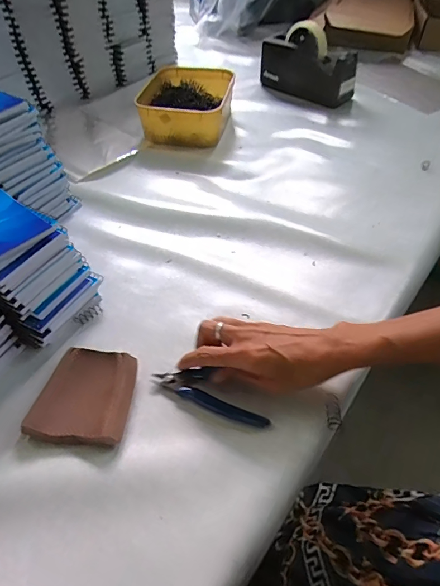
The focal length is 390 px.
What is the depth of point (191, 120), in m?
0.725
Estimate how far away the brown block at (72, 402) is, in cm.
36.9
